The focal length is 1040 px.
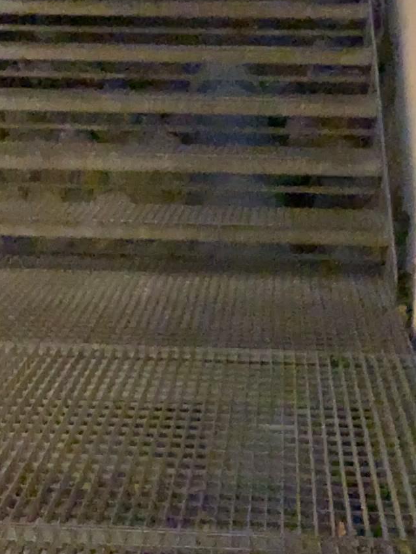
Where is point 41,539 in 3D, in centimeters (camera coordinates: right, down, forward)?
(-26, 41, 169)

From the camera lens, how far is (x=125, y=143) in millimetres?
3637

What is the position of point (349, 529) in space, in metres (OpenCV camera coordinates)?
(0.23, 0.41, 1.74)

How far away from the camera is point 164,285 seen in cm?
303

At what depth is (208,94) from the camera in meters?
3.76

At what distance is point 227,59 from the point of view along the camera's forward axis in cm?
389

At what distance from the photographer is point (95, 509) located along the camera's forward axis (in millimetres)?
1798

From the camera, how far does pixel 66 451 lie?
2023mm

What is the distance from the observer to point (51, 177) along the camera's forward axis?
139 inches

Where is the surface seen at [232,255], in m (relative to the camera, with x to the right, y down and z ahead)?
(0.08, -0.07, 3.28)

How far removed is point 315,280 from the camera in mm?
3108

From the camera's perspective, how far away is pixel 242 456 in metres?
2.02
